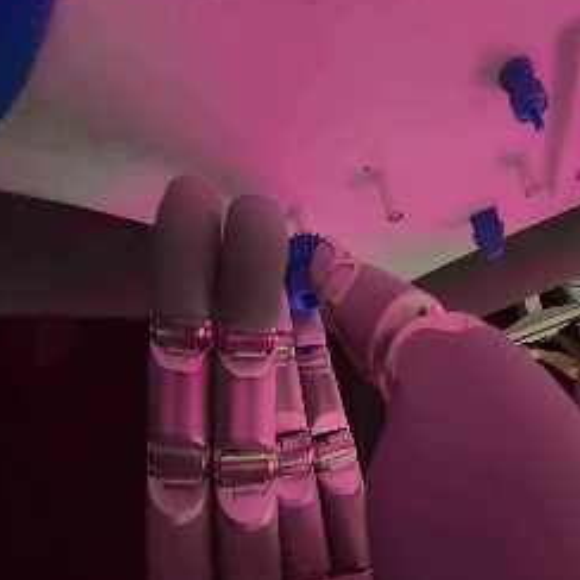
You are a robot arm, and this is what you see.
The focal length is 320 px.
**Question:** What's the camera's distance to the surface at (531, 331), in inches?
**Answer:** 47.3

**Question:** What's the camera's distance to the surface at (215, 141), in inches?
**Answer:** 4.3

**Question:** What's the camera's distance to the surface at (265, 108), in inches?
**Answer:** 4.0

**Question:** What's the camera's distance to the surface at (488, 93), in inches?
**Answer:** 4.0

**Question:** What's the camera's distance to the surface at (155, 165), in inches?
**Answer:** 4.3

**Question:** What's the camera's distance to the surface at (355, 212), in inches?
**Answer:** 6.5

